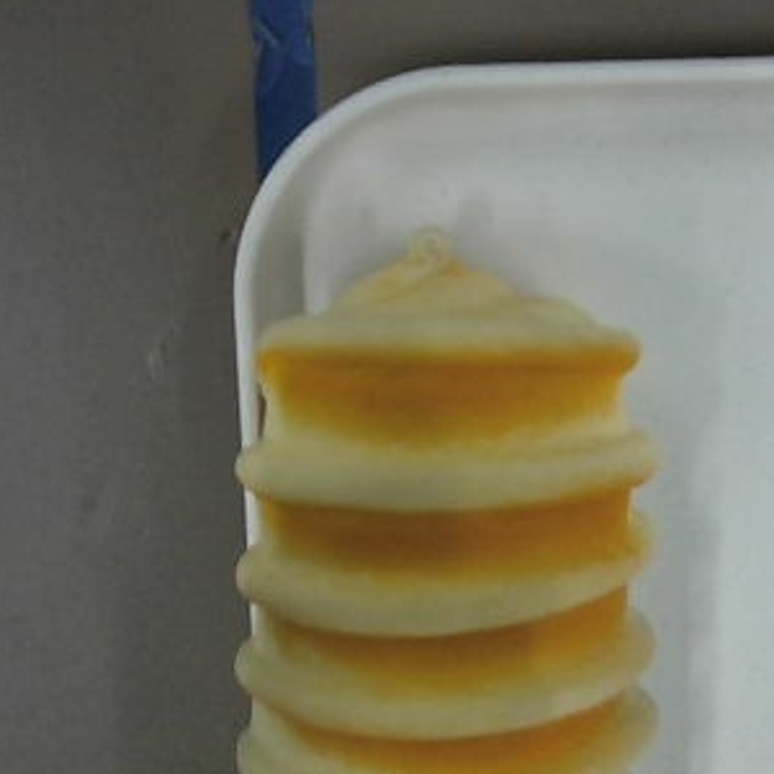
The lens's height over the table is 196 mm.
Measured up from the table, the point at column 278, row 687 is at 40 mm.
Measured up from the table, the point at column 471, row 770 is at 47 mm.
